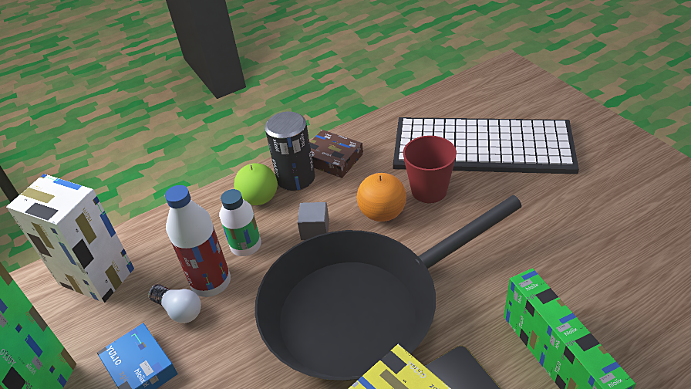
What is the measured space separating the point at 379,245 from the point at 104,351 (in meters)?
0.398

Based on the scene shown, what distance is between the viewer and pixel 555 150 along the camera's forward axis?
102.8 centimetres

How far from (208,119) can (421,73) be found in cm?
81.5

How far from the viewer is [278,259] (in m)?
0.874

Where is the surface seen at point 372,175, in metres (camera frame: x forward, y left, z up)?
(0.950, -0.042, 0.029)

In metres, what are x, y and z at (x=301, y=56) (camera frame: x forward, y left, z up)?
(2.507, 0.180, 0.559)

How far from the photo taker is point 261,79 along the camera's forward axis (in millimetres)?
2412

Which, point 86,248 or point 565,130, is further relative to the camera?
point 565,130

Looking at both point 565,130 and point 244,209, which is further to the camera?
point 565,130

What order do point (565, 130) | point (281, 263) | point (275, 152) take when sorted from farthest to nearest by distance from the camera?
1. point (565, 130)
2. point (275, 152)
3. point (281, 263)

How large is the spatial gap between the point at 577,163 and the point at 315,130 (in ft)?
4.128

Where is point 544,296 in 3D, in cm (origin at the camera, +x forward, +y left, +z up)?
(74.2, -24.0, -12.3)

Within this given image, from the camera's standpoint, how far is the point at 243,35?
2674 millimetres

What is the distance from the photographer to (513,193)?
0.989m

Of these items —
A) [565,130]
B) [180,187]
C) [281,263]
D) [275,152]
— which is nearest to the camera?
[180,187]

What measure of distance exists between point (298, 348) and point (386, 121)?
496 mm

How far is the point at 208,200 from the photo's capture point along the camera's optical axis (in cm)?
104.0

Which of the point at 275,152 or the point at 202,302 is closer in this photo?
the point at 202,302

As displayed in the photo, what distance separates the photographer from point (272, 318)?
836 mm

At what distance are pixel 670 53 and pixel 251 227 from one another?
2.011 metres

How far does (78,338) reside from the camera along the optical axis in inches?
33.95

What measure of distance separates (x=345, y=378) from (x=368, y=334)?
9.9 cm

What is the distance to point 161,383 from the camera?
0.796m
